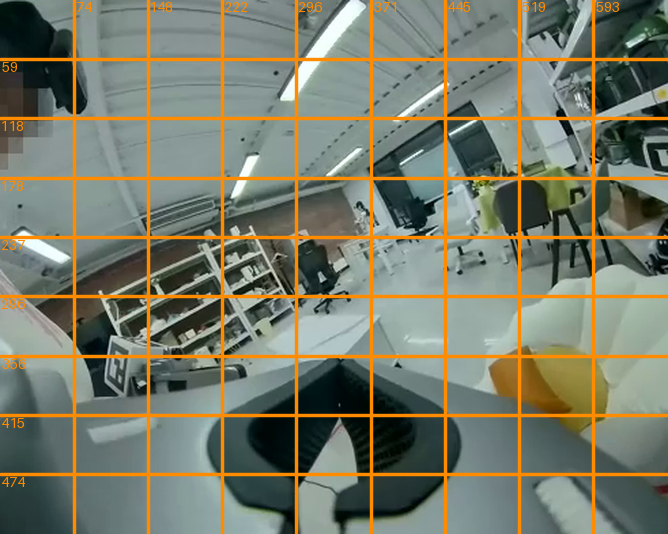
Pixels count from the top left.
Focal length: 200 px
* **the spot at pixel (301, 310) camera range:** 13 feet.
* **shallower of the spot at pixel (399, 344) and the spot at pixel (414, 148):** The spot at pixel (399, 344).
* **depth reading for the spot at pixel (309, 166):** 15 feet.
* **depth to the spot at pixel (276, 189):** 16 feet.
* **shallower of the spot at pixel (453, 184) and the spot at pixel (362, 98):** The spot at pixel (362, 98).
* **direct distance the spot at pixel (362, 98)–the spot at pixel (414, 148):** 7 feet.
